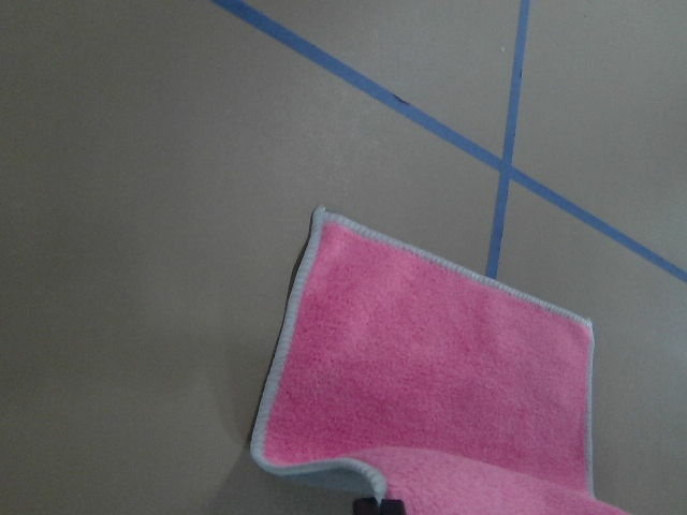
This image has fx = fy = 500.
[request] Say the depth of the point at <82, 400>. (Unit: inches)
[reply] ~8 in
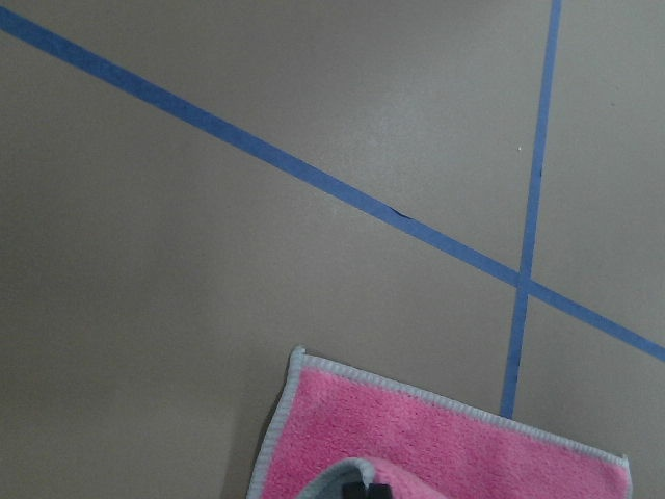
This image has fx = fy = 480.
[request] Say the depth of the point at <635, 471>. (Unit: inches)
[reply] ~12 in
